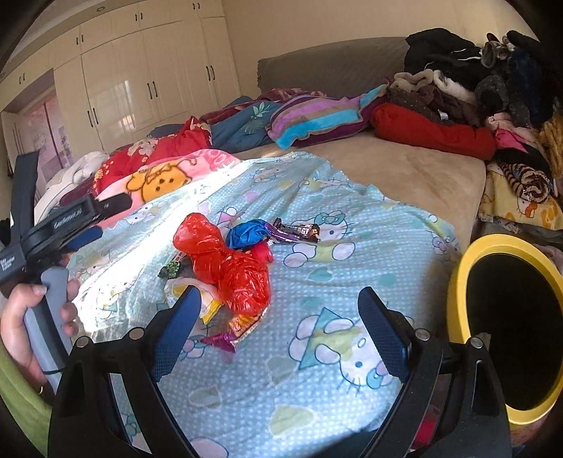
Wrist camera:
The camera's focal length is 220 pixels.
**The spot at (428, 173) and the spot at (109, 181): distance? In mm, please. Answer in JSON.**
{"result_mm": 922}

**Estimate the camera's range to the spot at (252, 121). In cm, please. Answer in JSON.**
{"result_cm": 84.9}

